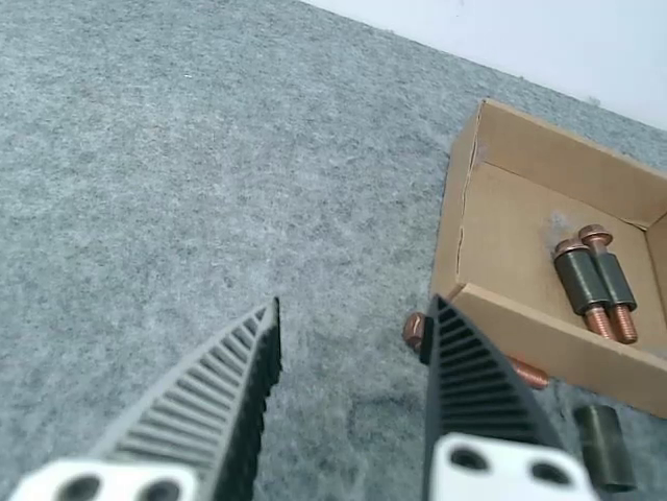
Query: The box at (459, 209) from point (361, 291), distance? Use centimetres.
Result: Somewhere around 6.9 cm.
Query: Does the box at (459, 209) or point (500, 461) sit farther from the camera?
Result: Probably the box at (459, 209).
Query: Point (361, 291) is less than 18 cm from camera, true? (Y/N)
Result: N.
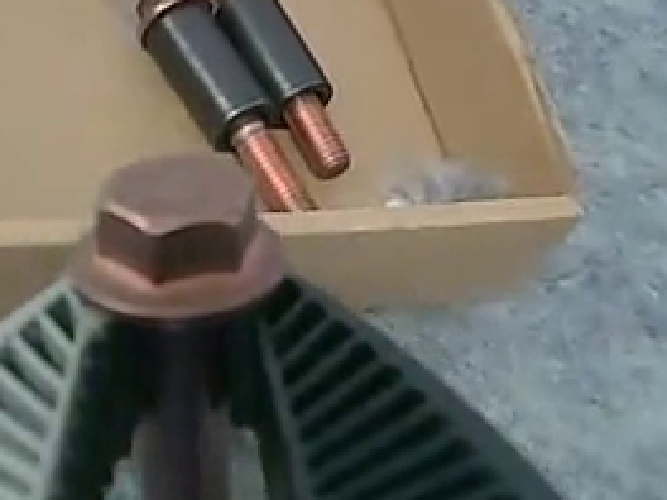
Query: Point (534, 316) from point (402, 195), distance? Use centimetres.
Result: Somewhere around 4.3 cm.
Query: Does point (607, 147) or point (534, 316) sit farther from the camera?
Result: Probably point (607, 147).
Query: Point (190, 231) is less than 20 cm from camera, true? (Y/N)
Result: Y.
